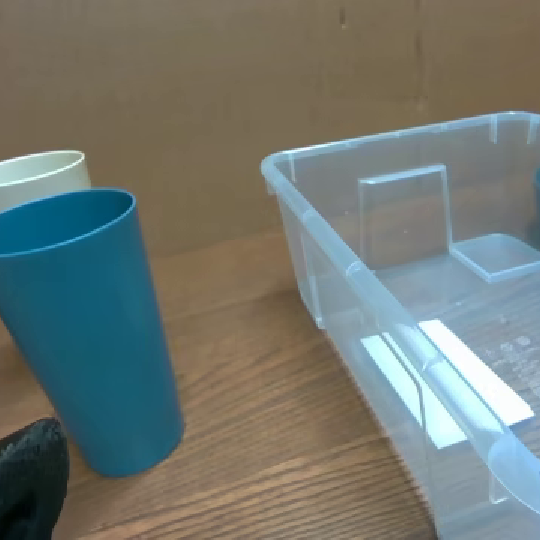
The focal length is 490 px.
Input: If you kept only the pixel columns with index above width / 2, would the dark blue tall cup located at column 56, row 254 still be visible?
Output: No.
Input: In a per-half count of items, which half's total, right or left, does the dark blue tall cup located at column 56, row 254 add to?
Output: Left.
